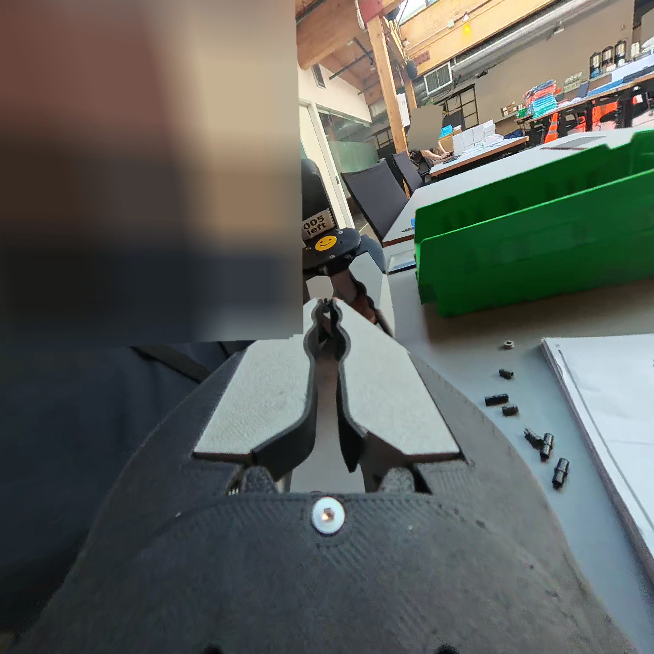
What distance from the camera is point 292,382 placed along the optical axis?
0.274ft

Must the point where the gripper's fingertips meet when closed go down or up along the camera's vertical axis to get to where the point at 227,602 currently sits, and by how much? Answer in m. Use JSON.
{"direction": "down", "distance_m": 0.054}

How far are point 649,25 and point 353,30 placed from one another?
16.417ft

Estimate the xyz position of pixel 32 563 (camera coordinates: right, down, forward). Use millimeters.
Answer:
(-187, 150, 174)

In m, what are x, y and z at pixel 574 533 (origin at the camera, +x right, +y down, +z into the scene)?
(0.119, 0.100, 0.132)

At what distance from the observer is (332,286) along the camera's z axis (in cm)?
26.3

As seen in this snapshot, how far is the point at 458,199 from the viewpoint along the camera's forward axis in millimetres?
429

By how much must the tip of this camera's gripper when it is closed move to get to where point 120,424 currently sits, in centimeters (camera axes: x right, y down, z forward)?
(-17.0, 9.5, 7.3)

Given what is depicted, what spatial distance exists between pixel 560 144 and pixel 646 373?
4.891 ft

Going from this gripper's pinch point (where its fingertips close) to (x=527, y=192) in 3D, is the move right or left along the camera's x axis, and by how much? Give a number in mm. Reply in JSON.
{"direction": "right", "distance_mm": 297}

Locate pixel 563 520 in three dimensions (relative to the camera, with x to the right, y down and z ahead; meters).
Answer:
(0.118, 0.097, 0.138)

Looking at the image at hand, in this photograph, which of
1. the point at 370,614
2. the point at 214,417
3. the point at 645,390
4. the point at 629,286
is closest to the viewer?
the point at 370,614

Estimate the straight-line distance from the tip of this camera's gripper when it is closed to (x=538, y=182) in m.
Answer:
0.436

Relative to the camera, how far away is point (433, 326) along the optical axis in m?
0.329

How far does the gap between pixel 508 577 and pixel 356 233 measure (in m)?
0.287

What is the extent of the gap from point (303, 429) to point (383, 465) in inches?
0.85

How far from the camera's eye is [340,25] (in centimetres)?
390.7

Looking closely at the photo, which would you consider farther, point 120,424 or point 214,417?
point 120,424

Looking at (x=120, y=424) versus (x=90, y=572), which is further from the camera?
(x=120, y=424)

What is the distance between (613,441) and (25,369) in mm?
369

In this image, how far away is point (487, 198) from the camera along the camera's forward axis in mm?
418

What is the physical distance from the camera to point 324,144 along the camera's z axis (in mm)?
4824

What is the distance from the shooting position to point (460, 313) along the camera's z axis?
1.073ft

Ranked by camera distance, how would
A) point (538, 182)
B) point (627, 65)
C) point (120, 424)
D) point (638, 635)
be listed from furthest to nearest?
point (627, 65)
point (538, 182)
point (120, 424)
point (638, 635)

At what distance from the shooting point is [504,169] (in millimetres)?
1104

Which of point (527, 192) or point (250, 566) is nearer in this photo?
point (250, 566)

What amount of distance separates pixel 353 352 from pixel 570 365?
20.2 centimetres
